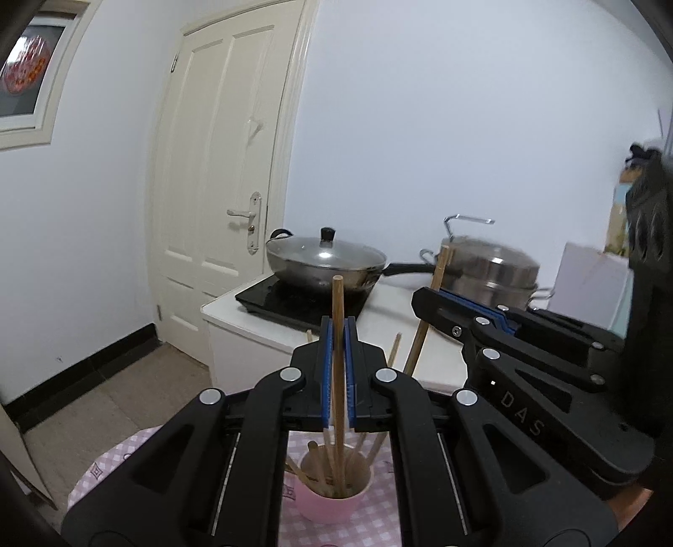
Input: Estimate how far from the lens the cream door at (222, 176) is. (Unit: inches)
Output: Around 40.2 in
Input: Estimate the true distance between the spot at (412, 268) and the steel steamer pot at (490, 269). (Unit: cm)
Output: Around 17.4 cm
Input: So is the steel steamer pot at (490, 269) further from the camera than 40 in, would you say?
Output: No
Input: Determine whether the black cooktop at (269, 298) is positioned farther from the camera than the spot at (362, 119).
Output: No
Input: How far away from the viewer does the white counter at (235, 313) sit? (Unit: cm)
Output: Around 57.0 cm
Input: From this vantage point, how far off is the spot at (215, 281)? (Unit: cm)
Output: Around 116.0 cm
